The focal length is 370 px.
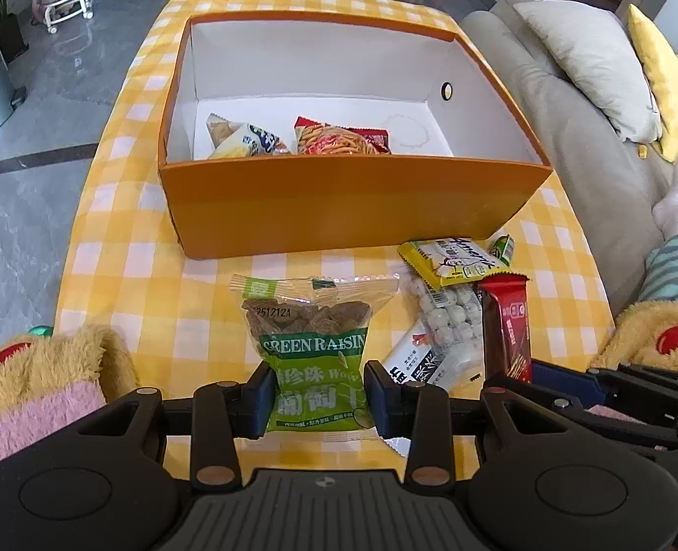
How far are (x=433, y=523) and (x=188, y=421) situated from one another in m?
0.072

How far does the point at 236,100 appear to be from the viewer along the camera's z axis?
36.8 centimetres

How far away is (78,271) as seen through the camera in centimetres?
25.6

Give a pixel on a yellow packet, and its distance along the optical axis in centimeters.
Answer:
(451, 259), 29.2 centimeters

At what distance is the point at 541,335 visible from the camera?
315 millimetres

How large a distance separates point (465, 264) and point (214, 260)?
20.3 cm

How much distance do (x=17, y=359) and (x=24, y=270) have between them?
0.678 meters

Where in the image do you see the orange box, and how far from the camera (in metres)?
[348,205], 0.254 metres

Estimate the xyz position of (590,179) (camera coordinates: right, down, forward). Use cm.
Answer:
(44.6, -17.1, 52.1)

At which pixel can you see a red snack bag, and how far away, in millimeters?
[338,139], 265 millimeters

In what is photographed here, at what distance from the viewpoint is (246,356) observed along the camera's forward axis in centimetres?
25.8

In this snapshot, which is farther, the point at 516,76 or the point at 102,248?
the point at 516,76

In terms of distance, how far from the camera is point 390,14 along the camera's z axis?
55.3 centimetres

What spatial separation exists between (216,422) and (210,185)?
0.162m

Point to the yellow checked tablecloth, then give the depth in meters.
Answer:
(137, 269), 0.268 meters

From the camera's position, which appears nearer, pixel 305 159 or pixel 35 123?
pixel 305 159

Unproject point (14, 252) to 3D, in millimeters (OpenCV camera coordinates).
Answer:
(-770, -59, 614)

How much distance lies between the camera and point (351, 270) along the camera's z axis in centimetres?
30.5

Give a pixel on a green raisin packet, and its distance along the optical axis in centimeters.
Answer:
[311,347], 12.9 centimeters

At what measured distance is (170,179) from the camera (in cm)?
19.2

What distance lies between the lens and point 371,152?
0.938 ft

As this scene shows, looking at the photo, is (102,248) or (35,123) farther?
(35,123)

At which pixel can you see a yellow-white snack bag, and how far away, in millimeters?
(245,141), 256 millimeters
